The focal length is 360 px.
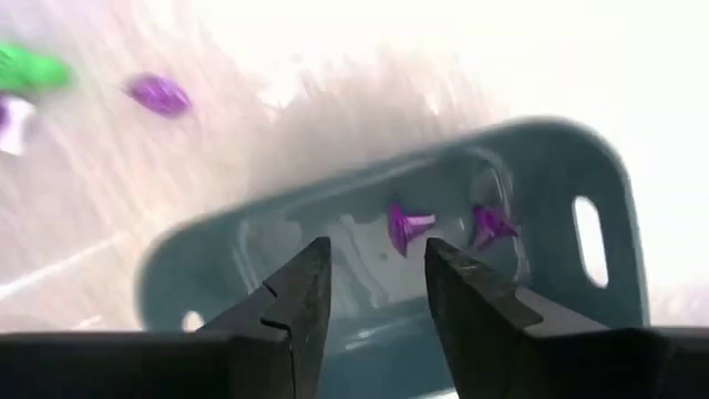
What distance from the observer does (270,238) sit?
0.17m

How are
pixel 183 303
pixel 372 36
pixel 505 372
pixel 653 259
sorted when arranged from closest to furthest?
pixel 505 372 < pixel 183 303 < pixel 372 36 < pixel 653 259

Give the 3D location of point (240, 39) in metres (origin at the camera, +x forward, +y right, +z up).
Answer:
(0.151, -0.047, 0.066)

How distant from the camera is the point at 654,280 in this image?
17.5 cm

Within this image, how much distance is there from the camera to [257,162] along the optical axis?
0.16 m

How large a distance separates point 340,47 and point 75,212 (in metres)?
0.15

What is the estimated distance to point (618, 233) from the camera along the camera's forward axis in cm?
11.2

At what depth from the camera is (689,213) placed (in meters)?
0.17

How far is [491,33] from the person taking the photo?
15.0 cm

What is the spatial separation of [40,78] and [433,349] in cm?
20.5

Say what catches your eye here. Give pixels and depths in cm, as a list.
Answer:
- grey-blue bin (554, 166): 12.8 cm

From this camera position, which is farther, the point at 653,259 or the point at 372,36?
the point at 653,259

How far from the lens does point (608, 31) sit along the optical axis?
0.491 ft

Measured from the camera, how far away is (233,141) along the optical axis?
16.1 cm

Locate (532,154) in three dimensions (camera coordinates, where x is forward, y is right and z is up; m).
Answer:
(0.134, 0.067, 0.016)

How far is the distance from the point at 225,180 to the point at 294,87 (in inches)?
2.07

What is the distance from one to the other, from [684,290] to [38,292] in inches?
12.65

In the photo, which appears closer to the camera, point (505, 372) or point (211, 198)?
point (505, 372)
